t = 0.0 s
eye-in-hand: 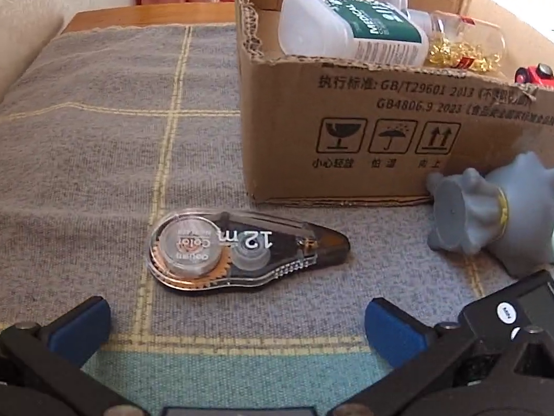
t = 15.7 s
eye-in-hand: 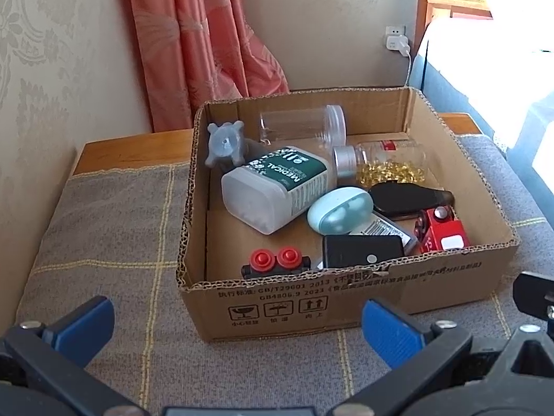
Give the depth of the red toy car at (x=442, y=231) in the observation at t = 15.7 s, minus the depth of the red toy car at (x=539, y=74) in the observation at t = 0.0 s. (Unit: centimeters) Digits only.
8.3

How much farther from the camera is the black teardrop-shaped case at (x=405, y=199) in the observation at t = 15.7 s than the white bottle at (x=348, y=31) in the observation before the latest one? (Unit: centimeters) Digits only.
13.7

